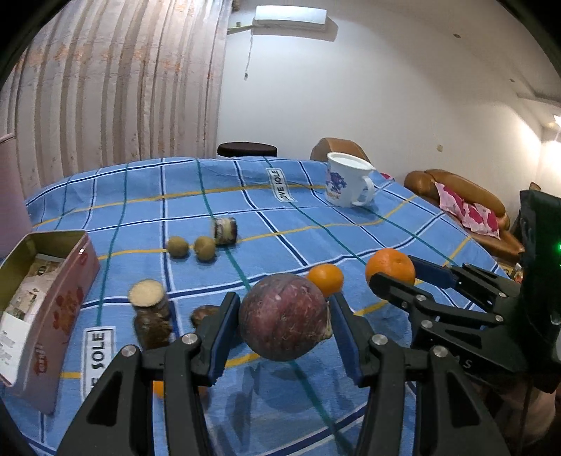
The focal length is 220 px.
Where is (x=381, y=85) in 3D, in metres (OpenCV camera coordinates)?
(1.172, -1.854, 1.866)

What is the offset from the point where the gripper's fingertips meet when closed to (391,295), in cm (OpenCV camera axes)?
(7.9, 0.5, 0.9)

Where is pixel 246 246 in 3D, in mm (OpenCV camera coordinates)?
(-45, 6, 266)

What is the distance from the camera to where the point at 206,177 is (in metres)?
0.383

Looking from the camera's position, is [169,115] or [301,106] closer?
[169,115]

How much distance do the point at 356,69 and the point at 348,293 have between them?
271.2 cm

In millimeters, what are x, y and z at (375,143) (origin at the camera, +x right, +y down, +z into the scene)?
(1133, -1200, 2260)

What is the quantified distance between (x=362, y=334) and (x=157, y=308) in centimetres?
14.5

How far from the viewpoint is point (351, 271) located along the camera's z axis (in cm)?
24.9

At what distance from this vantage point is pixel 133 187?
32.8 centimetres

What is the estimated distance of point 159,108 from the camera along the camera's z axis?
1217mm

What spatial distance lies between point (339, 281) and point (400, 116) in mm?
2793

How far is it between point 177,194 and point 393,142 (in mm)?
2683

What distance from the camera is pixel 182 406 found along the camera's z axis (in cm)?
4.4

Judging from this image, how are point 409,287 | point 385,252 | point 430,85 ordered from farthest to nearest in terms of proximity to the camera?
point 430,85 → point 385,252 → point 409,287

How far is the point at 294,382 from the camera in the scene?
12.9 centimetres

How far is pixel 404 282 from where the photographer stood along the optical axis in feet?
0.449

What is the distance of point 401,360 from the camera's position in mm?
61

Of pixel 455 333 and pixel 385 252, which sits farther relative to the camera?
pixel 385 252

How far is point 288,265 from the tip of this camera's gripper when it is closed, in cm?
11.3

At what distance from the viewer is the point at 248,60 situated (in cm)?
184.3

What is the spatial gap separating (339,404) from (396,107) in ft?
9.494

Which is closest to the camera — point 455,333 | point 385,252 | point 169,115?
point 455,333

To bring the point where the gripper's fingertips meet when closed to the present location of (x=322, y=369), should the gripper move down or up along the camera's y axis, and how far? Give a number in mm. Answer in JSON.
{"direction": "down", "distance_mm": 61}

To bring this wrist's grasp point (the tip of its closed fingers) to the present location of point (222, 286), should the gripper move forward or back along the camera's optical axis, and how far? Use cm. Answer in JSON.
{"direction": "forward", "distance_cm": 7.3}

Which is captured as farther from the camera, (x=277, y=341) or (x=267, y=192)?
(x=267, y=192)

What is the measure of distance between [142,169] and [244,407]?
42.3 cm
